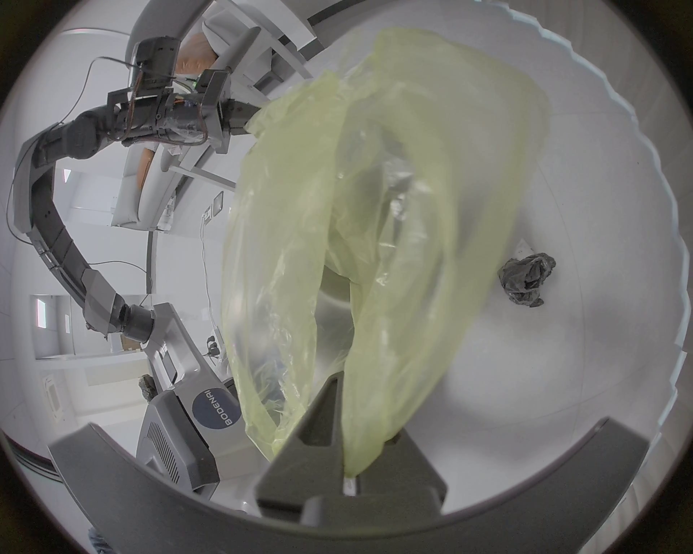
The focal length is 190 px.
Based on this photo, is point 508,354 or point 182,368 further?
point 508,354

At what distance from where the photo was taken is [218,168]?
1053 mm

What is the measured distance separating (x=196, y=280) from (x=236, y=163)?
32.51 inches

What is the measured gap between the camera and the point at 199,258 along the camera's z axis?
1.078 m

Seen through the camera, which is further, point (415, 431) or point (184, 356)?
point (415, 431)

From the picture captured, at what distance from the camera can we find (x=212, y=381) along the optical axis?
252 millimetres

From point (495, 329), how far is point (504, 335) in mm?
29

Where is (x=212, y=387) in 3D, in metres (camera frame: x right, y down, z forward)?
(-0.221, 0.184, 0.241)

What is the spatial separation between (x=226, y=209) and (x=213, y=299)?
1.747ft

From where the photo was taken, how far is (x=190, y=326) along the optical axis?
3.796 ft

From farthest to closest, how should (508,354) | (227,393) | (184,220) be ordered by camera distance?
(184,220) → (508,354) → (227,393)

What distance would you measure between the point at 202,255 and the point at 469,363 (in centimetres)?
146.6

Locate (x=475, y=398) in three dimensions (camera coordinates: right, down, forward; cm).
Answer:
(33.0, 30.8, 36.6)

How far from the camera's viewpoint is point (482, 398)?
0.356 meters

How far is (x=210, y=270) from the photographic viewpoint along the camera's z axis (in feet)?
3.237

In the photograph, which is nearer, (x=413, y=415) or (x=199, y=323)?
(x=413, y=415)

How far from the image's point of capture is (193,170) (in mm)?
424

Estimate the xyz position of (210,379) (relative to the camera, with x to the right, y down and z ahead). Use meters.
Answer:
(-0.235, 0.178, 0.256)

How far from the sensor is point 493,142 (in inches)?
13.11

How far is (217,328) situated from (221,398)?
0.889 meters

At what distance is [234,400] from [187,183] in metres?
2.177

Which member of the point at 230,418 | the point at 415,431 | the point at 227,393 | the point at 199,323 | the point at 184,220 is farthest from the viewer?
the point at 184,220

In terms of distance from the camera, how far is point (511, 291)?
0.269 meters
